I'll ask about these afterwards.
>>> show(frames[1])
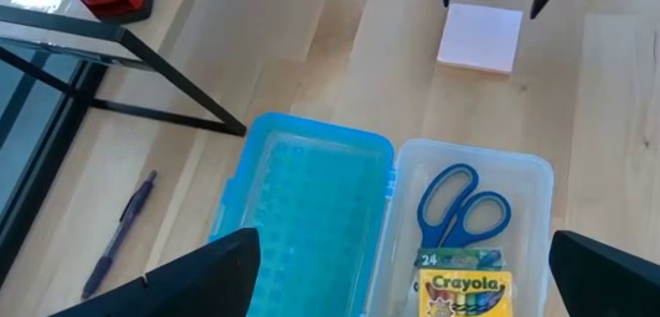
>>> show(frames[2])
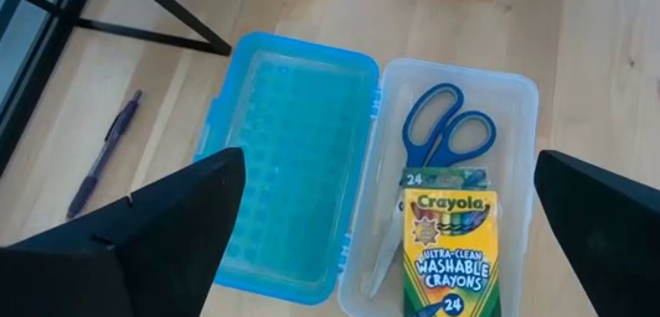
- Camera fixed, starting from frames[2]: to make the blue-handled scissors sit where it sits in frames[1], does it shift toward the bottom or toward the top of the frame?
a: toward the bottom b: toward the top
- a
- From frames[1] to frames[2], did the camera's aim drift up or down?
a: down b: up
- a
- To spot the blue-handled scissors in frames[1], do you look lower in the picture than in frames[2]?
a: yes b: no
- a
